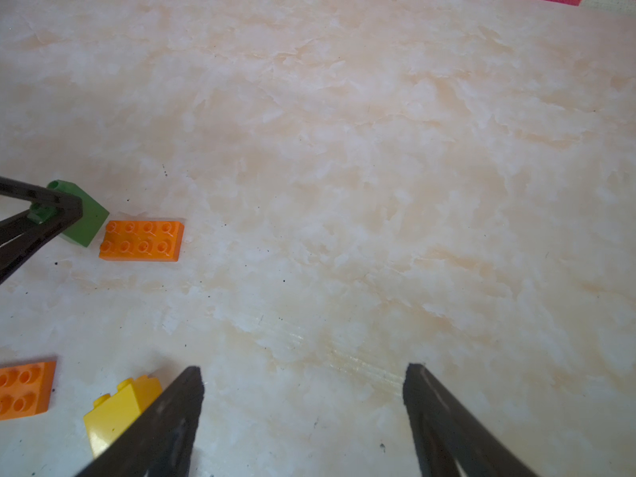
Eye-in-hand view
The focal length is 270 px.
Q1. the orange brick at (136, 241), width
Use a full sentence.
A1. Side to side, the width of the orange brick at (136, 241) is about 32 millimeters.

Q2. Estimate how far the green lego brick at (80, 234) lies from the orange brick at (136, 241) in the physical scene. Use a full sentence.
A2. The direct distance between the orange brick at (136, 241) and the green lego brick at (80, 234) works out to 37 millimeters.

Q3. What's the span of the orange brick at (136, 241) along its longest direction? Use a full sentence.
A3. The actual length of the orange brick at (136, 241) is close to 67 millimeters.

